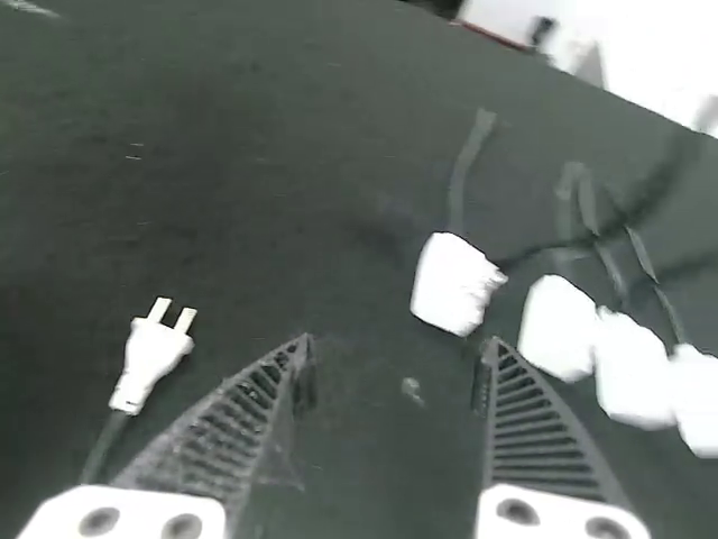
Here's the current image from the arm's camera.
Comparing the spot at (580, 503) with the spot at (523, 211), the nearer to the camera is the spot at (580, 503).
Of the spot at (79, 66) and the spot at (121, 297), the one sitting further away is the spot at (79, 66).
In this image, the spot at (595, 113) is behind the spot at (85, 236) by roughly 14.9 centimeters.
The real-world distance between the spot at (523, 211) and the spot at (85, 236) is approximately 25.0 centimeters.
Measured from the camera, the spot at (235, 49) is 32.7 centimeters away.
Measured in 3D, the distance from the spot at (580, 503) to the spot at (235, 49) is 32.3 centimeters.
